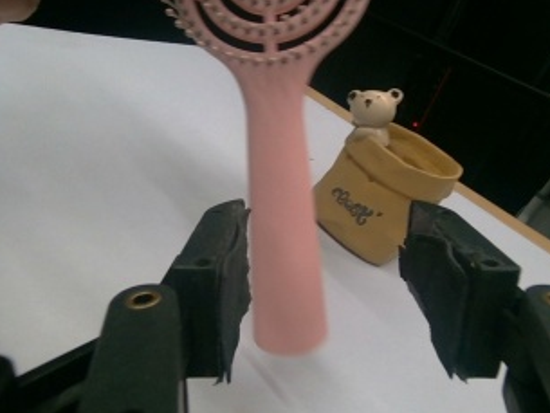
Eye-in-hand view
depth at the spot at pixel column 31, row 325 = 0.16 metres
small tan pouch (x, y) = column 381, row 211
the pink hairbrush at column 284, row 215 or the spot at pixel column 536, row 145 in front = the pink hairbrush at column 284, row 215
